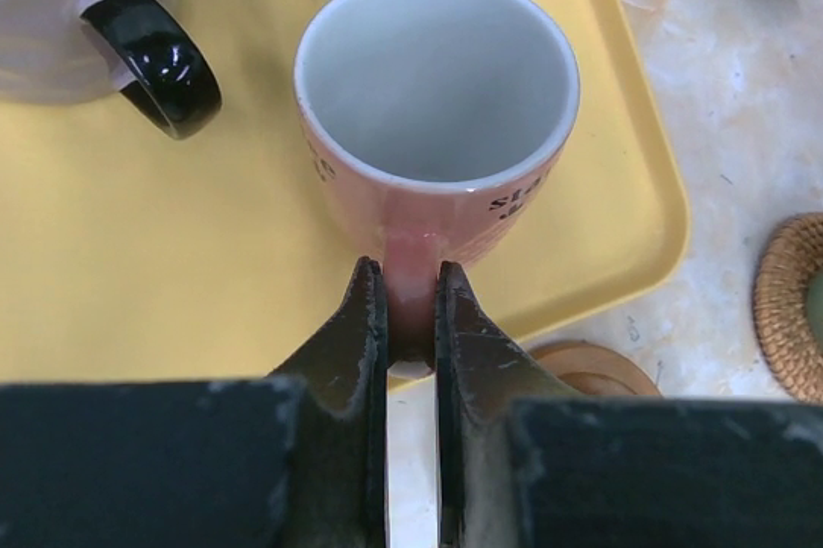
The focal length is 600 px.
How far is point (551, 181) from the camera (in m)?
0.248
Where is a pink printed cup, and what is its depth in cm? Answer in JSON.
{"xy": [439, 79], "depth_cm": 17.2}
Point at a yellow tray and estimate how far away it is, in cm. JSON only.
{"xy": [97, 249], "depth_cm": 19.1}
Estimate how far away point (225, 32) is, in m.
0.216
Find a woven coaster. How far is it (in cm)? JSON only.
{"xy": [810, 242], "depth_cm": 28.2}
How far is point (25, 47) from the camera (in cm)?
13.9
